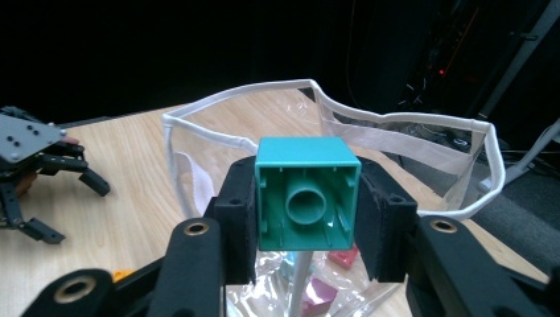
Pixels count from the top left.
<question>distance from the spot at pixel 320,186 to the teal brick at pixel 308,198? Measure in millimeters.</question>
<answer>6 millimeters.</answer>
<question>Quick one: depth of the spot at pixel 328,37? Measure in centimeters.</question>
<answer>153.0 centimeters.</answer>
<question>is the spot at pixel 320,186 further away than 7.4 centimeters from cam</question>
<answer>Yes.</answer>
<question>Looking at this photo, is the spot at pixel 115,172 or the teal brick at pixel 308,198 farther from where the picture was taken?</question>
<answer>The spot at pixel 115,172.</answer>
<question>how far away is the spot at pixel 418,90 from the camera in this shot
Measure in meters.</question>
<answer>1.764 meters.</answer>
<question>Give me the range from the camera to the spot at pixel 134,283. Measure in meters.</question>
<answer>0.061 meters.</answer>
